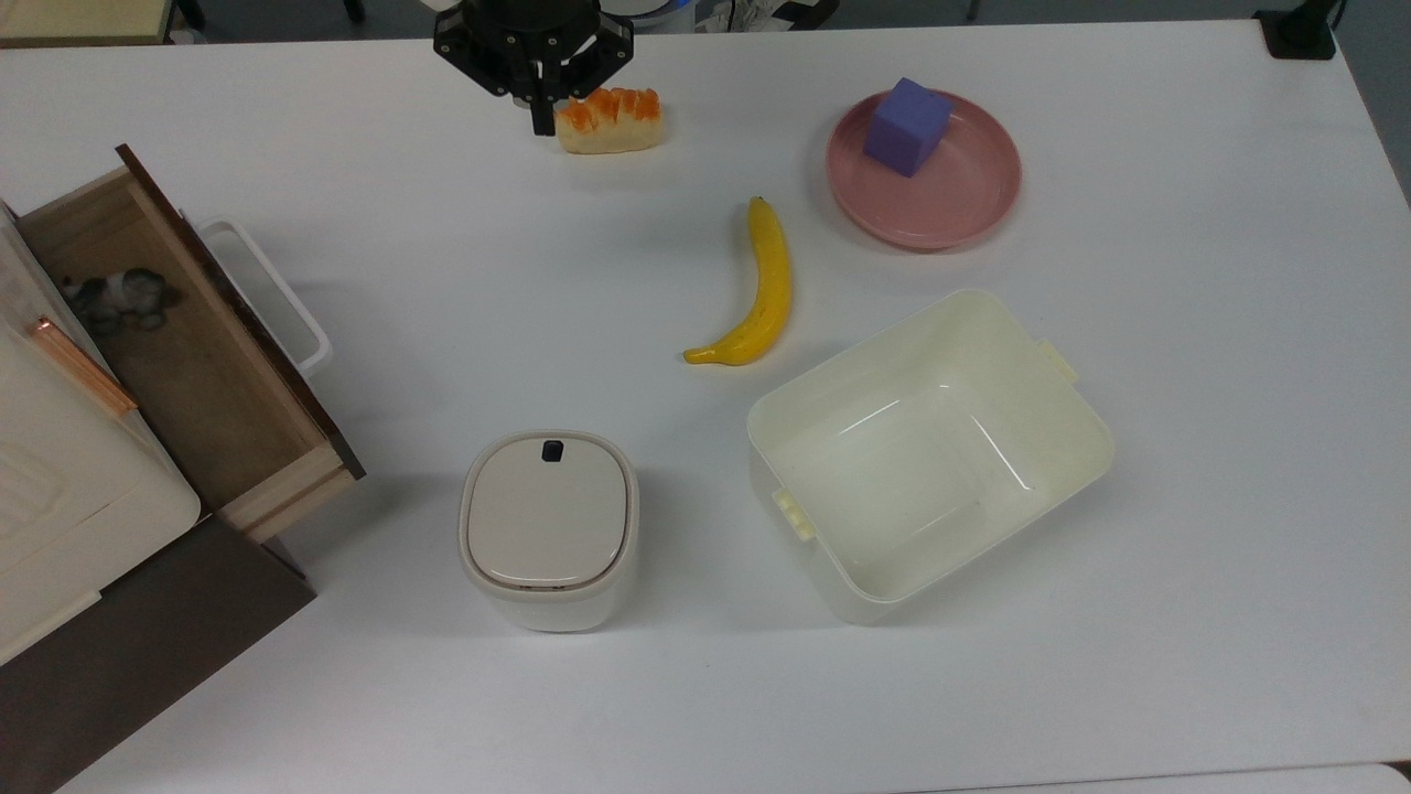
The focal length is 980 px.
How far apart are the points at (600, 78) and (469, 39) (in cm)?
8.6
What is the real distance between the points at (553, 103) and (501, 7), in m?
0.120
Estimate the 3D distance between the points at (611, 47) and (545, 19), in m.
0.067
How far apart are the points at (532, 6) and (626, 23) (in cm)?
8.9
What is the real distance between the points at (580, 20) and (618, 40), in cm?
3.1
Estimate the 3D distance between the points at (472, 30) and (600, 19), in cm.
7.9
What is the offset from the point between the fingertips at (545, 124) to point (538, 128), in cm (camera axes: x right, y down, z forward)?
-0.3, 0.7, -1.3
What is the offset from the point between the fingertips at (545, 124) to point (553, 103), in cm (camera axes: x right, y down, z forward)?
1.1, -0.6, -3.0
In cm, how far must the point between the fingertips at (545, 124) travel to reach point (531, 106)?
3.4
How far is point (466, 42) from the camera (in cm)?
62.2
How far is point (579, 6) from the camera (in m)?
0.578
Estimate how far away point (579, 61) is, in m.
0.661
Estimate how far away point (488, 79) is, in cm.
64.7
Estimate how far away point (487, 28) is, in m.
0.606
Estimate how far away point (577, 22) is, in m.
0.603
